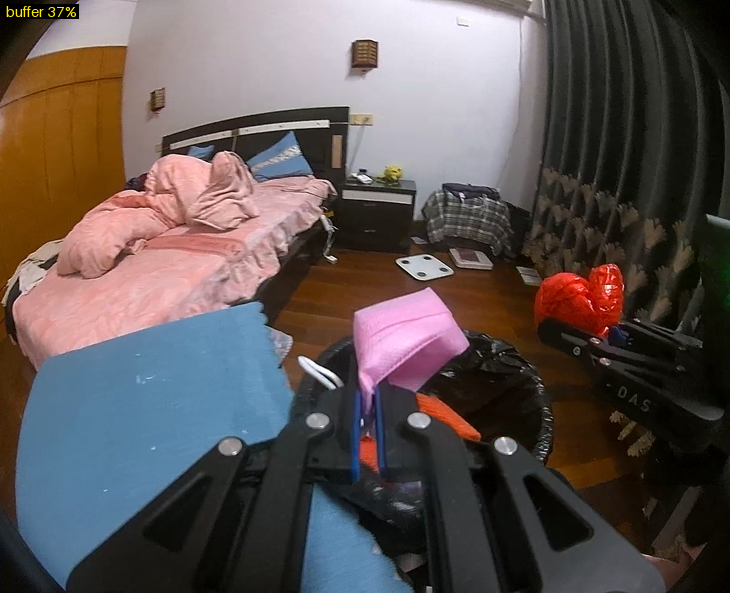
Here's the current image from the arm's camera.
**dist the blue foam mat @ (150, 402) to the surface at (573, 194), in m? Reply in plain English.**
It's about 1.95 m.

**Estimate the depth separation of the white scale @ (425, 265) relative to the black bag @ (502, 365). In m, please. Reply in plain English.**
That's about 1.41 m.

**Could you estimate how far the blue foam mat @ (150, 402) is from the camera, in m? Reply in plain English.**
Estimated at 0.30 m.

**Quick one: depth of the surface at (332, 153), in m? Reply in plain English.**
Roughly 1.92 m.

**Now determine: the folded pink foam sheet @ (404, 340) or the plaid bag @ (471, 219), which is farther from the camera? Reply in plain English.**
The plaid bag is further.

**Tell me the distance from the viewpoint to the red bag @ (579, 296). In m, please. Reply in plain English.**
Roughly 0.14 m from the viewpoint.

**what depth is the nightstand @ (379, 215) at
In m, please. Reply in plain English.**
1.81 m, roughly.

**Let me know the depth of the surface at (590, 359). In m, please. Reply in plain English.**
I'd estimate 0.11 m.

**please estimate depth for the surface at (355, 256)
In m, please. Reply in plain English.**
I'd say 1.91 m.

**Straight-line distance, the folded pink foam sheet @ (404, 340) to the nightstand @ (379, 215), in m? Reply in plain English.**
About 1.80 m.

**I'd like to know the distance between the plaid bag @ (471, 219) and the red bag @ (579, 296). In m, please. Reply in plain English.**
My estimate is 1.89 m.

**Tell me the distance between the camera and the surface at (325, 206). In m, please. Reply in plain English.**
Somewhere near 1.82 m.

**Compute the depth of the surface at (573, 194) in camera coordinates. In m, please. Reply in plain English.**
Around 1.23 m.

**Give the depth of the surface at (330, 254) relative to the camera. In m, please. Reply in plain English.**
It's about 1.91 m away.

